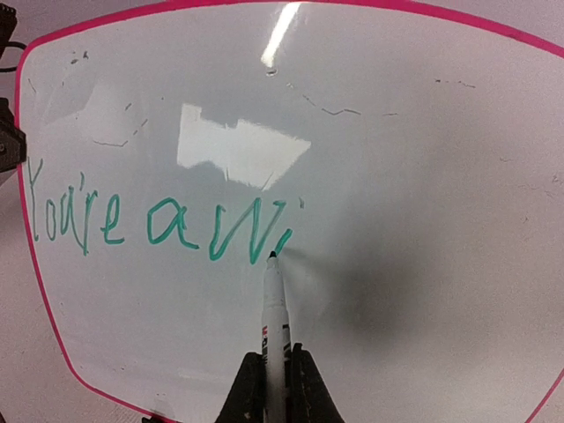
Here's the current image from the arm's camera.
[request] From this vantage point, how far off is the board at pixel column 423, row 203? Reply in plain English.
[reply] About 0.124 m.
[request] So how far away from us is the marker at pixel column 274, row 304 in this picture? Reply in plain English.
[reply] 0.111 m, roughly.
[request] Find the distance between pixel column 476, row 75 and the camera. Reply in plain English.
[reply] 0.103 m from the camera.
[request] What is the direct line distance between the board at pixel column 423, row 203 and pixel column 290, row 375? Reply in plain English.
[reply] Roughly 0.092 m in a straight line.
